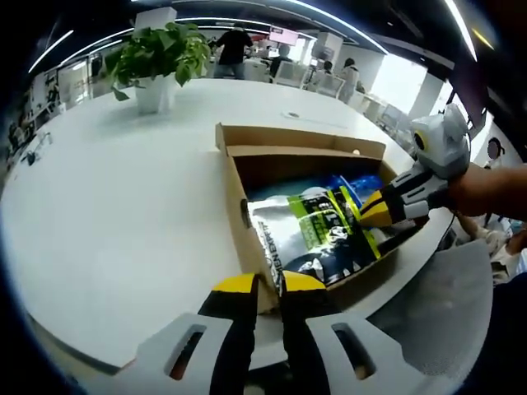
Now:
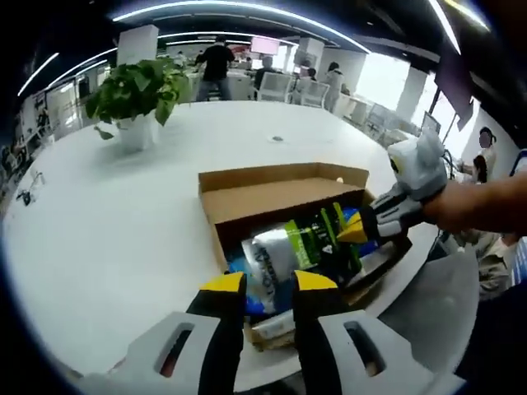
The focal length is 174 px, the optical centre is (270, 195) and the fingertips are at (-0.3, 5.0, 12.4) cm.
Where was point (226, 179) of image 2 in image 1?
[245, 135]
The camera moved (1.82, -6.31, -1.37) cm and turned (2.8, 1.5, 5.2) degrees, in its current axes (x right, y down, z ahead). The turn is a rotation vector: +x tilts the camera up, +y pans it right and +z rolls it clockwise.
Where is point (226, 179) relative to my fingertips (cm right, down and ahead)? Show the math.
Match in image 1: (245, 135)
Lens distortion: too large to triangulate
Estimated depth: about 34.3 cm
Right of the camera: about -9.0 cm
Down from the camera: about -3.2 cm
From the fingertips = (right, down, depth) - fingertips = (-9.0, -3.2, 34.3) - (-0.3, 5.0, 12.4) = (-8.7, -8.2, 21.9) cm
Is that point where the fingertips would close? no
